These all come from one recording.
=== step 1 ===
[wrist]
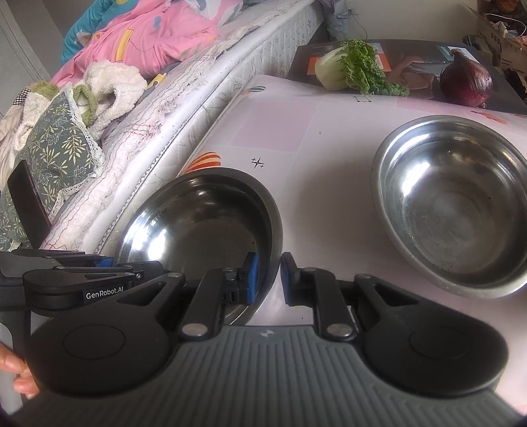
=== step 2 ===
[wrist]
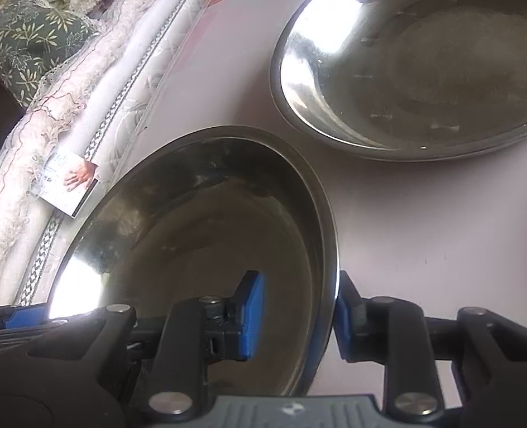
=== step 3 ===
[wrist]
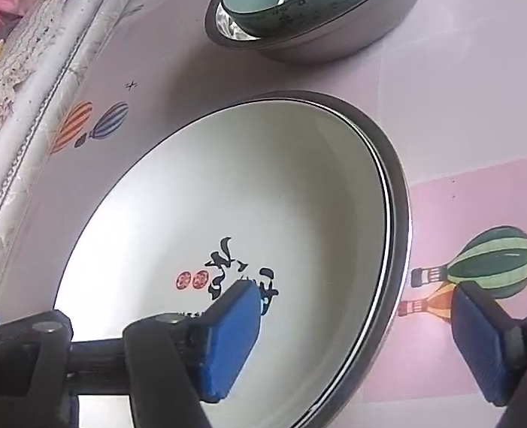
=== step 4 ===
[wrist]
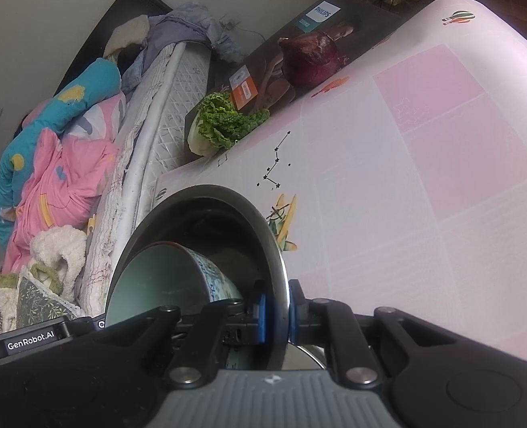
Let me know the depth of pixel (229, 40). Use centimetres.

Approximately 133.4 centimetres.

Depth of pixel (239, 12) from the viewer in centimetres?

Close to 137.4 centimetres.

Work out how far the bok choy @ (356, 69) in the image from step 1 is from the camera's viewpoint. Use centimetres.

The camera is 32.8 centimetres from the bok choy @ (356, 69) in the image from step 1.

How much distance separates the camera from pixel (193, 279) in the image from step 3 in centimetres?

Maybe 27.0 centimetres.

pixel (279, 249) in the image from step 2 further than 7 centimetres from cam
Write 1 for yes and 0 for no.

1

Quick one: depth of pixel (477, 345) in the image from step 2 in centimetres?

7.0 centimetres or so.

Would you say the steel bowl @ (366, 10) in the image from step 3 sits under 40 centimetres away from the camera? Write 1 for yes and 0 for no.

1

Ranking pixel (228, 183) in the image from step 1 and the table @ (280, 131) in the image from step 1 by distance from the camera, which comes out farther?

Probably the table @ (280, 131) in the image from step 1.

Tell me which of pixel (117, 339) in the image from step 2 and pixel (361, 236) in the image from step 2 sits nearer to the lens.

I'd say pixel (117, 339) in the image from step 2.

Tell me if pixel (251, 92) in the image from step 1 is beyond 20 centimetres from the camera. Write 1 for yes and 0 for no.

1

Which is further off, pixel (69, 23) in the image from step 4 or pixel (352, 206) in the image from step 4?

Pixel (69, 23) in the image from step 4, it's more distant.

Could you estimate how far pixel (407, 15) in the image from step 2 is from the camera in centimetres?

Somewhere near 23.2 centimetres.

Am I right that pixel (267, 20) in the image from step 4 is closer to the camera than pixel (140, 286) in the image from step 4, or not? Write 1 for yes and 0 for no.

0

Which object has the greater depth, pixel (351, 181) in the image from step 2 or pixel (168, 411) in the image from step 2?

Probably pixel (351, 181) in the image from step 2.

